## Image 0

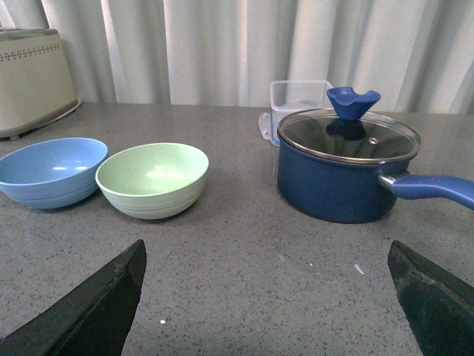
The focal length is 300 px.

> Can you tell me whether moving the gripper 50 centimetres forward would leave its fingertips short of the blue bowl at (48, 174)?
No.
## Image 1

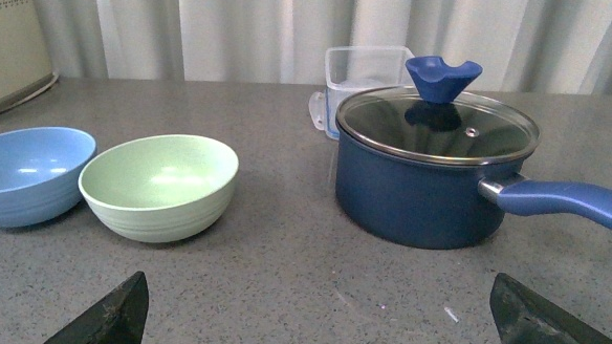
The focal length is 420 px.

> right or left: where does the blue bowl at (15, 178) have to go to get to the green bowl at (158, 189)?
right
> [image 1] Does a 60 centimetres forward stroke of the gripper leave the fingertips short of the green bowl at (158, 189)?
No.
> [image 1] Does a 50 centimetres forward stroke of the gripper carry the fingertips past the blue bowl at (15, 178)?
Yes.
